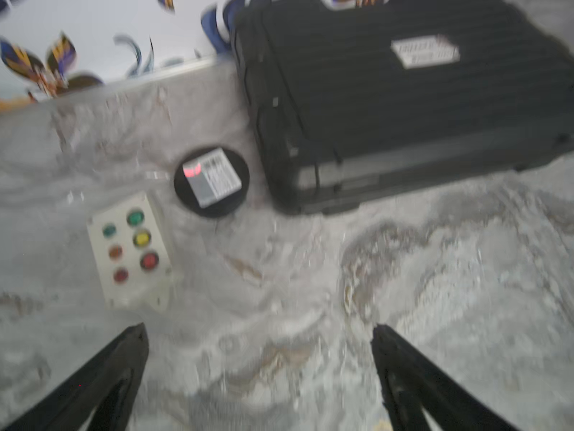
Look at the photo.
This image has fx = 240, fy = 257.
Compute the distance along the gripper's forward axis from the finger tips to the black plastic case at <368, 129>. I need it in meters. Around 0.159 meters.
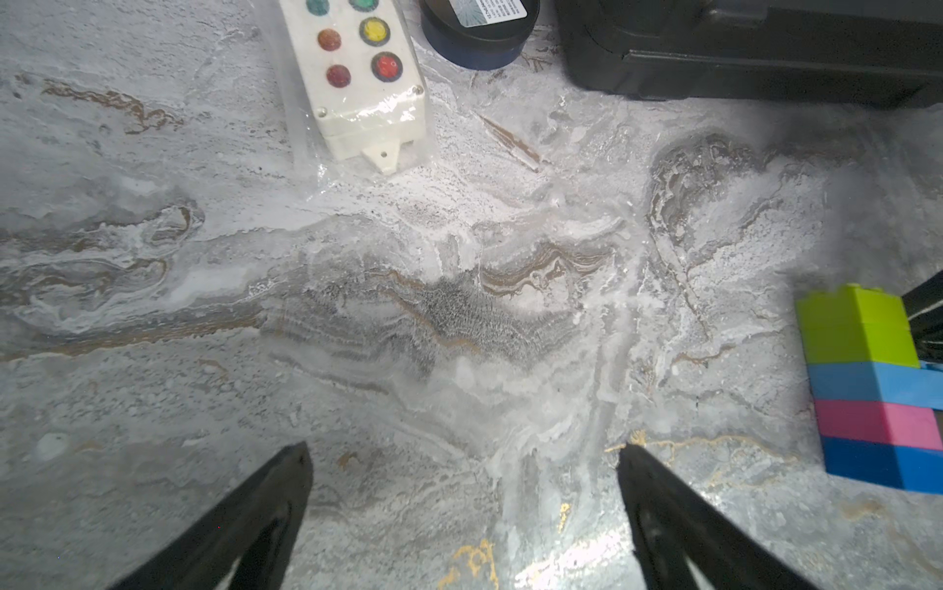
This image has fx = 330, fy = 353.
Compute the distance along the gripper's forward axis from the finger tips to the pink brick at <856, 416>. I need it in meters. Around 0.064 meters.
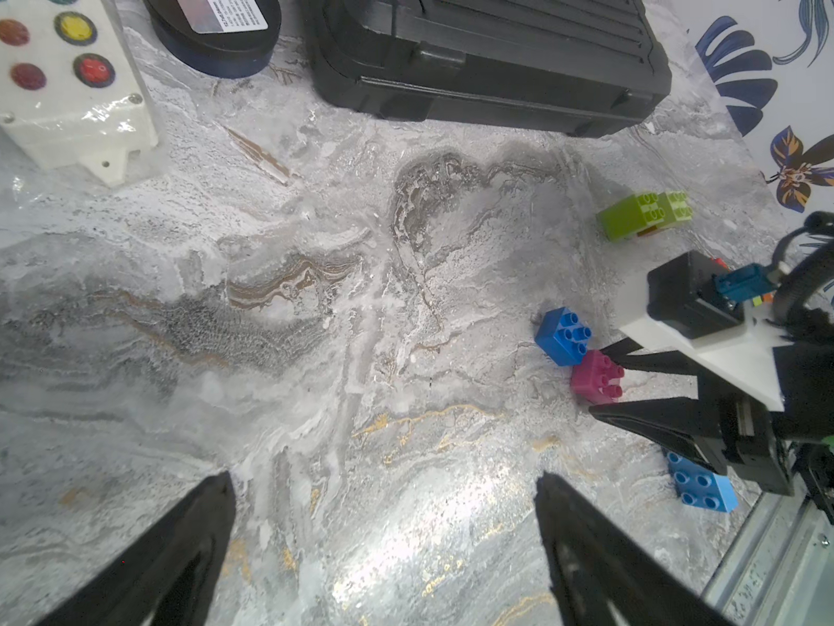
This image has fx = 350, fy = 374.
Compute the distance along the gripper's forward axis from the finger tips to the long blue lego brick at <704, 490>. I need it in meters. Around 0.129 meters.
